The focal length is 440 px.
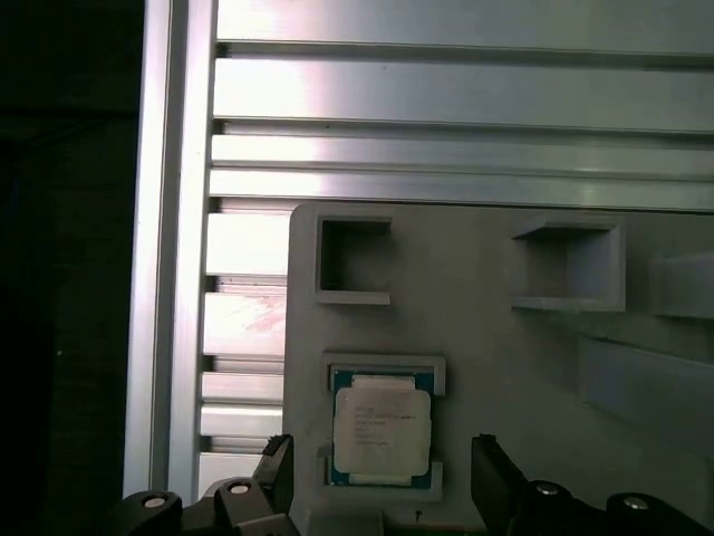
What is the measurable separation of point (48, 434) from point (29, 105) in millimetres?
807

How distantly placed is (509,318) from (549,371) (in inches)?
1.25

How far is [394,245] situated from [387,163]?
43 millimetres

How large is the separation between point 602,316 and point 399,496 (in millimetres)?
129

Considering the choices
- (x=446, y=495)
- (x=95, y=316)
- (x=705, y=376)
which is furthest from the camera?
(x=95, y=316)

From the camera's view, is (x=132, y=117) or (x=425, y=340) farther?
(x=132, y=117)

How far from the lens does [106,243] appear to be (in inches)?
42.06

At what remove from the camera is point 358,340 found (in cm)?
21.3

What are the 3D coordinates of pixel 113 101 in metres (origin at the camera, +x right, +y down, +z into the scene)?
(-0.593, -0.423, 1.071)

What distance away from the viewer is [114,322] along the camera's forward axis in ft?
3.481

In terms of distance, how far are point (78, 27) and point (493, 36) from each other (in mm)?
1237

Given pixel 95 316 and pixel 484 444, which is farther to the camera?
pixel 95 316

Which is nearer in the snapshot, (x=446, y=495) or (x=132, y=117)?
(x=446, y=495)

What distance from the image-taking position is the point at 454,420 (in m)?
0.212

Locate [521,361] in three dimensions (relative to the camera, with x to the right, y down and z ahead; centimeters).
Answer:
(8.0, 4.2, 21.2)

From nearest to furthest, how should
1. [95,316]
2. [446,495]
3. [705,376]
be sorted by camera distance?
1. [705,376]
2. [446,495]
3. [95,316]

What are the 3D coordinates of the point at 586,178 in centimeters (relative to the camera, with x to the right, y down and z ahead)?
(11.6, -4.8, 22.1)

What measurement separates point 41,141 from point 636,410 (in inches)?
51.40

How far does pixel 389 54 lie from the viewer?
226 millimetres

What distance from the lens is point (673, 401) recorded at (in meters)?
0.150

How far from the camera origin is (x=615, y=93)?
0.221 m

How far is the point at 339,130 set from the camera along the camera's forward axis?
0.226 meters

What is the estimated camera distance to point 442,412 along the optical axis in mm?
212
